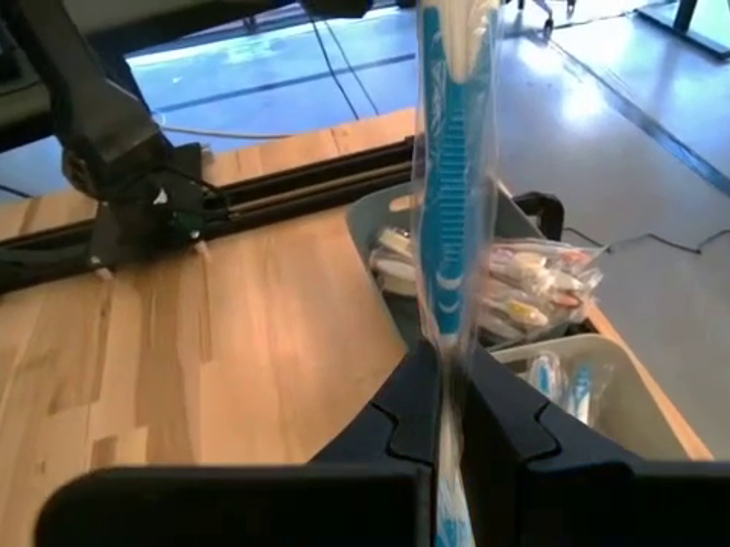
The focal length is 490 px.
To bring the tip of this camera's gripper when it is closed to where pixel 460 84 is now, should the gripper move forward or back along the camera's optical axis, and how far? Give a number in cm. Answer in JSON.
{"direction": "back", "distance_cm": 2.0}

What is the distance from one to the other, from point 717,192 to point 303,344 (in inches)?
75.47

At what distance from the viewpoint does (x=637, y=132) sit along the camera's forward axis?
2.07m

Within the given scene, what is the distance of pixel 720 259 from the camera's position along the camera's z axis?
1.52 m

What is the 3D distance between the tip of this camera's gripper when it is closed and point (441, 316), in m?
0.02

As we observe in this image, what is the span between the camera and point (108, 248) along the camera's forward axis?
55.3 cm

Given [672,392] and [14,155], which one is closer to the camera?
[14,155]

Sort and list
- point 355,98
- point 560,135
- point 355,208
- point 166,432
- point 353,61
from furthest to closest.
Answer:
point 353,61
point 355,98
point 560,135
point 355,208
point 166,432

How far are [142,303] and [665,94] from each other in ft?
8.45

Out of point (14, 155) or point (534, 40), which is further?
point (534, 40)

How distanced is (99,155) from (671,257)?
1.66 m

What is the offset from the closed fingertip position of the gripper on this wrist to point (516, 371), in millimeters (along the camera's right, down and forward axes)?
(88, 51, 232)

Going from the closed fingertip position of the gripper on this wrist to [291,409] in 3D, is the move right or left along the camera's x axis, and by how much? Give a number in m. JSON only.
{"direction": "left", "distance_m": 0.079}

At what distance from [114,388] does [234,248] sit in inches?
7.43

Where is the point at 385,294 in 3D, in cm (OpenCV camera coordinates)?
(2.0, 1.9, 46.1)

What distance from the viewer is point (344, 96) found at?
102.64 inches

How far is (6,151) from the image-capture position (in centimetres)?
76.5

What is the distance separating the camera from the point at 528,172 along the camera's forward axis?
1.99 meters

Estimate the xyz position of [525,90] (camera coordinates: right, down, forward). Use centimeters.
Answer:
(82.8, -94.5, 247.1)

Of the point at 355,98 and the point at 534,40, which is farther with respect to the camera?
the point at 534,40

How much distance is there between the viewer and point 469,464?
0.260 feet

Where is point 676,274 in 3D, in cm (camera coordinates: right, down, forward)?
(100.4, 0.2, 150.9)

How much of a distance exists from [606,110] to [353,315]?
225.9cm

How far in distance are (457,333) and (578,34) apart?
3375 mm

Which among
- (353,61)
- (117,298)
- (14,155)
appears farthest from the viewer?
(353,61)

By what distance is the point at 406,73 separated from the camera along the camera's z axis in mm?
2703

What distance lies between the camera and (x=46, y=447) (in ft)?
1.39
